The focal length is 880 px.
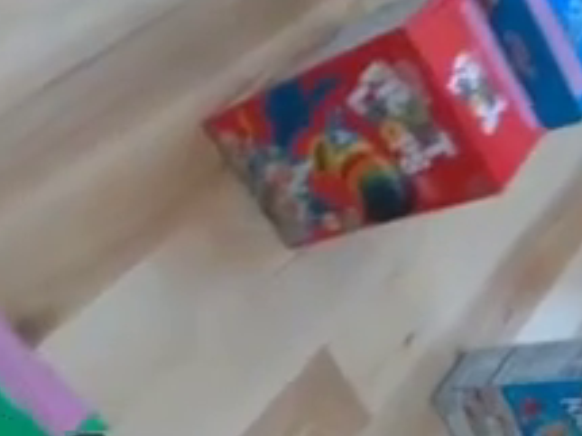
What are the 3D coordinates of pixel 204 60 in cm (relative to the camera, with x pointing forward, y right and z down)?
(40.7, -4.0, -7.0)

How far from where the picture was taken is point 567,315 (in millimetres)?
578

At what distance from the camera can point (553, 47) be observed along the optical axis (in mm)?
375

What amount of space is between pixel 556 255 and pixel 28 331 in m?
0.376

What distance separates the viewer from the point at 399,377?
455 mm

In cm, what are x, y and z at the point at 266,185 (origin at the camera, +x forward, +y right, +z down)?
(40.1, -1.1, -1.4)

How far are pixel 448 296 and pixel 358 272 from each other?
0.074 m

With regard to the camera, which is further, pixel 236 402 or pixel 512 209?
pixel 512 209

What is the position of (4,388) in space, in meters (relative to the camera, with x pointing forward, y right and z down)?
(0.182, -0.061, 0.036)

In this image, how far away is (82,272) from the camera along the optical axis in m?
0.343

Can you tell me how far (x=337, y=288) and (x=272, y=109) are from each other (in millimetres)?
108

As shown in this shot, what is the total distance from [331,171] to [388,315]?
0.118 meters

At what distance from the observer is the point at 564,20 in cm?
38.1

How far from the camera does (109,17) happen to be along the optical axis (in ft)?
1.235

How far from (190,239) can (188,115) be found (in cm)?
5.6

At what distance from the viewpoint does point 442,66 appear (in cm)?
31.9

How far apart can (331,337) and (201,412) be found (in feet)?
0.289

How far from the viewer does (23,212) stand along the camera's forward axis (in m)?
0.331

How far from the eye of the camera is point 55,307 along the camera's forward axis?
0.331 metres
